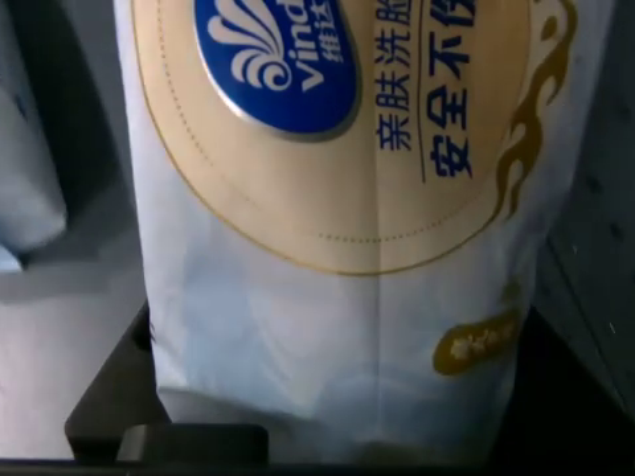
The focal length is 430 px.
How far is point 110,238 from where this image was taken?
0.215m

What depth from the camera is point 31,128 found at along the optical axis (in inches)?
6.25

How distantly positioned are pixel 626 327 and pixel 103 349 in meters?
0.262

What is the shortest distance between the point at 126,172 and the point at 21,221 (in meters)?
0.059

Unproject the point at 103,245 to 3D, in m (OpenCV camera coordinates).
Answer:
(-0.108, 0.004, 0.213)

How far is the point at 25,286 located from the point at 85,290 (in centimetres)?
2.6

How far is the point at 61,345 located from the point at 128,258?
0.051 meters

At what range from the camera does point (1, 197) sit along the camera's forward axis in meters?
0.152

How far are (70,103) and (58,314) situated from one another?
10.8 cm

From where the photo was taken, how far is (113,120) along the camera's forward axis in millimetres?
223

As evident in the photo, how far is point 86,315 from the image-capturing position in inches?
8.06

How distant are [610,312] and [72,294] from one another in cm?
27.5

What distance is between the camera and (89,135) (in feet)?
0.718

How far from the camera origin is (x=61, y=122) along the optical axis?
0.216m

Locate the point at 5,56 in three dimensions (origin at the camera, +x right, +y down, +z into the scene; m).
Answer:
(-0.119, -0.069, 0.158)

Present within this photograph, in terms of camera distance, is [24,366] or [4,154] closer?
[4,154]

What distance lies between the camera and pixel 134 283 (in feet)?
0.706

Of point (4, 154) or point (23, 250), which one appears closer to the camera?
point (4, 154)

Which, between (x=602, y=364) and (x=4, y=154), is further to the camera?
(x=602, y=364)

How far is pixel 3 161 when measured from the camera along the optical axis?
0.140 m

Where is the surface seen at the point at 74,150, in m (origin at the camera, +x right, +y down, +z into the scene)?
(-0.125, -0.045, 0.215)
